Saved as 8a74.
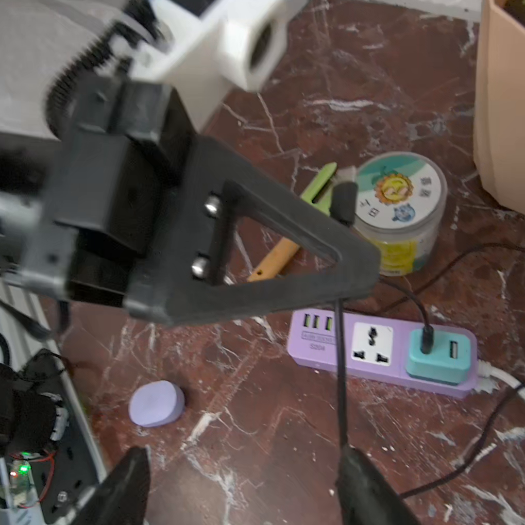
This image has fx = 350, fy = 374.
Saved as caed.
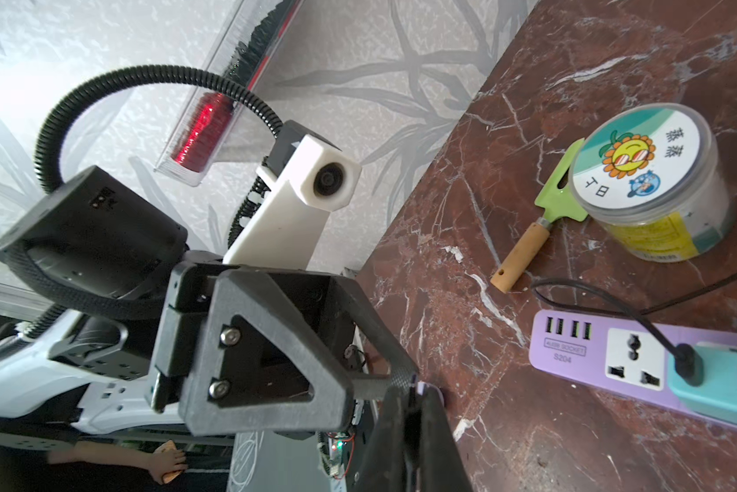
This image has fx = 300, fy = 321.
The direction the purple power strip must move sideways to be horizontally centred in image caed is left.
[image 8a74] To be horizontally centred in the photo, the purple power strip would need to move left.
